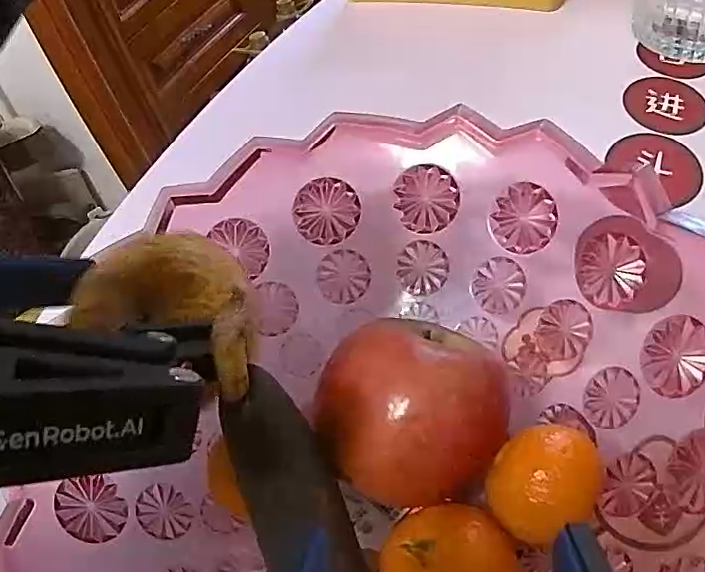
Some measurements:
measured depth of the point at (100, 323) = 17.8 centimeters
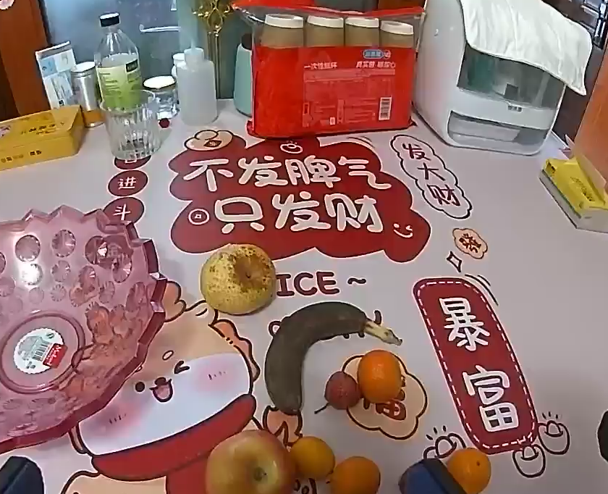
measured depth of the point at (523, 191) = 68.9 centimeters
